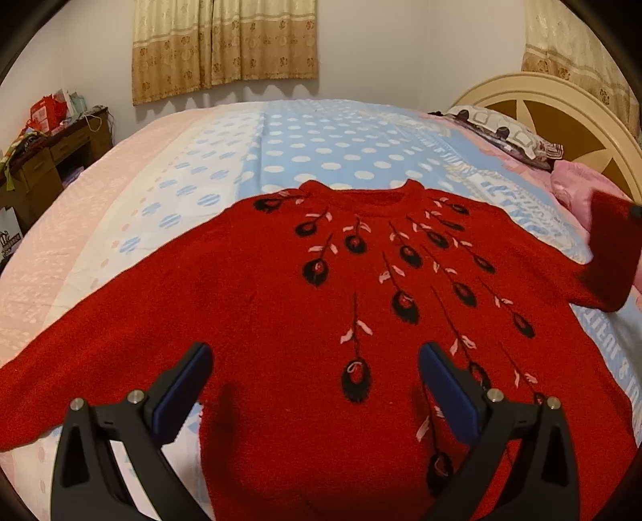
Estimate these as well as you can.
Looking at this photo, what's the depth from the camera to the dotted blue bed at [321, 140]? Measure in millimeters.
Approximately 453 mm.
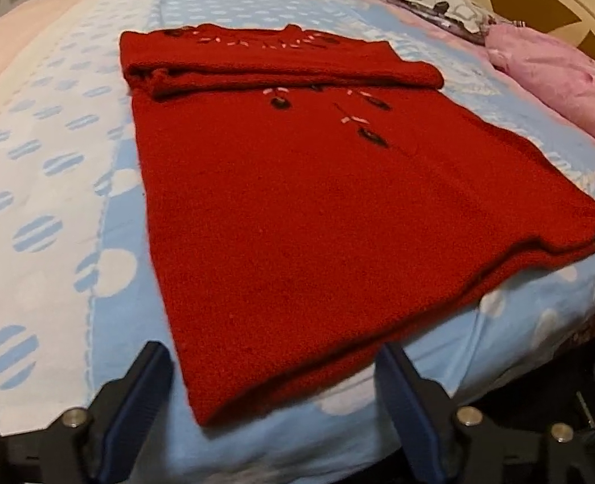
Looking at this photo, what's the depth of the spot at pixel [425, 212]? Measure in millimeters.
Approximately 184 mm.
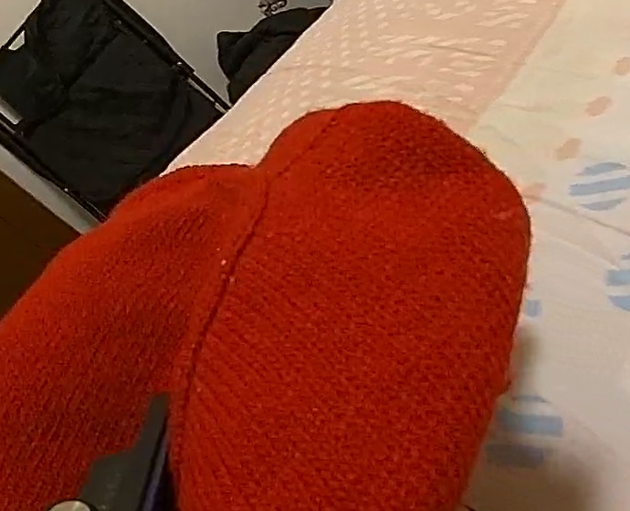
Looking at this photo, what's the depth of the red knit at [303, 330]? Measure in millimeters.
Approximately 90 mm.
